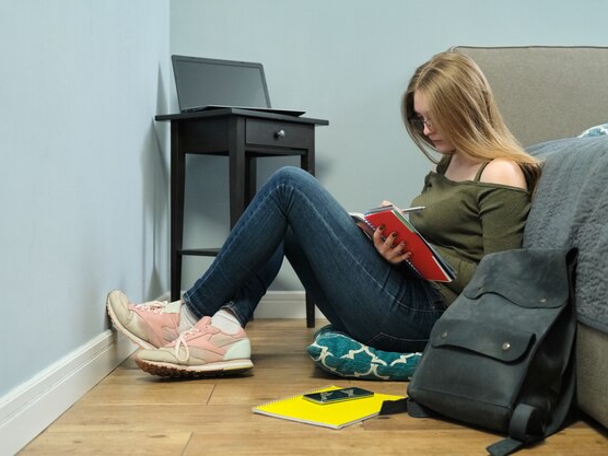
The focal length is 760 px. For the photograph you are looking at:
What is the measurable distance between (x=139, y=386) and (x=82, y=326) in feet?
0.63

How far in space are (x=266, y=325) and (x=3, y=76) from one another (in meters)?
1.67

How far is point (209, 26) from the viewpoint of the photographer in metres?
2.89

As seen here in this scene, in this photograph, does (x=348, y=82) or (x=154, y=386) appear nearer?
(x=154, y=386)

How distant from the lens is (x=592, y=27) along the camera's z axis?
2.88m

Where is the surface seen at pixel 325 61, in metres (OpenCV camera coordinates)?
(0.08, -0.63, 2.91)

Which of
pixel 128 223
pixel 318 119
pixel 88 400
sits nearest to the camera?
pixel 88 400

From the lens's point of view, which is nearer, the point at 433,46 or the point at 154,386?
the point at 154,386

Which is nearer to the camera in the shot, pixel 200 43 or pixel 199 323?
pixel 199 323

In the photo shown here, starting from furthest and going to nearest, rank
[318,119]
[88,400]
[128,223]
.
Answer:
[318,119]
[128,223]
[88,400]

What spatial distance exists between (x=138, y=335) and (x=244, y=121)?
0.86 meters

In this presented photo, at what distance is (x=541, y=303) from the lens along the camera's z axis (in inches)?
52.7

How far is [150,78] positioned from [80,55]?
88 cm

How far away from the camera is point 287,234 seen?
1929mm

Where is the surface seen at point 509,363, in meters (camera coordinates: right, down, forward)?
(0.34, 0.23, 1.26)

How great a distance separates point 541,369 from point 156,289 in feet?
5.35

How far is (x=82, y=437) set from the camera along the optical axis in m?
1.32

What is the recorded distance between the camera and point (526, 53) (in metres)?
2.68

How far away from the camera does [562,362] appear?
1.31m

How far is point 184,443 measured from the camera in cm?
128

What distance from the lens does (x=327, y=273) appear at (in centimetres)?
173

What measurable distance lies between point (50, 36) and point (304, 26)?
5.24ft

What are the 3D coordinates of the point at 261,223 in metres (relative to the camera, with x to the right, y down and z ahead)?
(-0.10, -0.01, 1.78)
